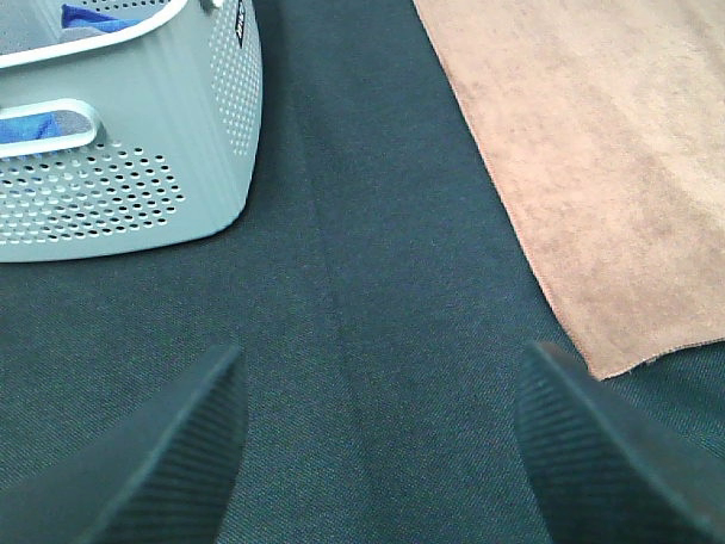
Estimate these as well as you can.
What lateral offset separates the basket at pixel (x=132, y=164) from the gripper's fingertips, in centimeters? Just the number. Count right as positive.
-16.2
